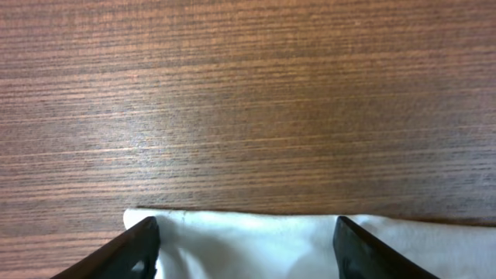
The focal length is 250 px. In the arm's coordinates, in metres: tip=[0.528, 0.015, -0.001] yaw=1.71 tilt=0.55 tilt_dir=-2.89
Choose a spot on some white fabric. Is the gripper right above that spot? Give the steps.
White fabric: at (222, 245)
Going straight down, the gripper lands at: (247, 223)
Error right in the image ≈ -0.009 m
Error up in the image ≈ -0.009 m
Image right, in the arm's axes = (cos(yaw), sin(yaw)) = (cos(1.71), sin(1.71)) = (-0.139, 0.990)
Image up, in the arm's axes = (-sin(yaw), cos(yaw)) = (-0.990, -0.139)
Move = error right × image right + error up × image up = -0.009 × (-0.139, 0.990) + (-0.009) × (-0.990, -0.139) = (0.010, -0.008) m
Target = tip + move = (0.528, 0.015) + (0.010, -0.008) = (0.538, 0.007) m
Distance to move = √(0.010² + (-0.008)²) = 0.013 m
Lined up (within 0.02 m)? 0.013 < 0.02, so yes
